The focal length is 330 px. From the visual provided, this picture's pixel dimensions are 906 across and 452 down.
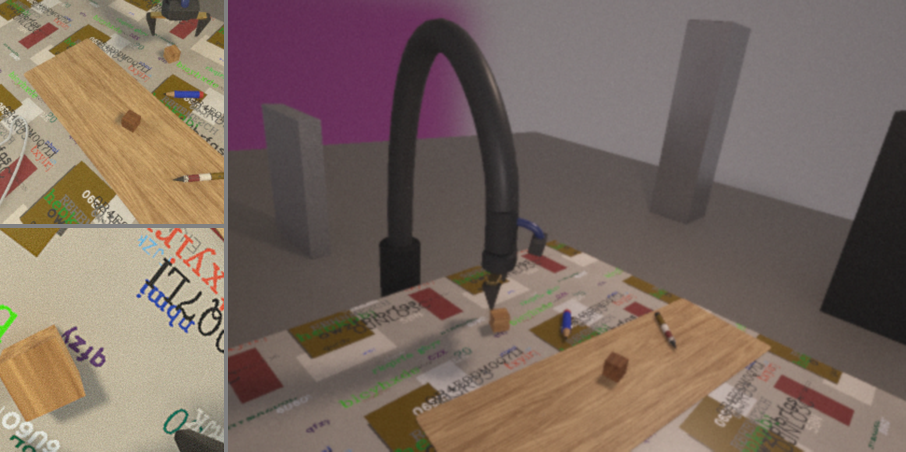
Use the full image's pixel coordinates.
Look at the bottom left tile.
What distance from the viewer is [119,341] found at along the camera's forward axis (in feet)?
0.557

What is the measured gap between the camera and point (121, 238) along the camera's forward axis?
0.516ft

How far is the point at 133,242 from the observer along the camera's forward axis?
15.9 centimetres

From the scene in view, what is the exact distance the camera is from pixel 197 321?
17.6 cm

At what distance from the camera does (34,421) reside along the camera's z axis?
0.563ft

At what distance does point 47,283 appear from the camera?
156mm
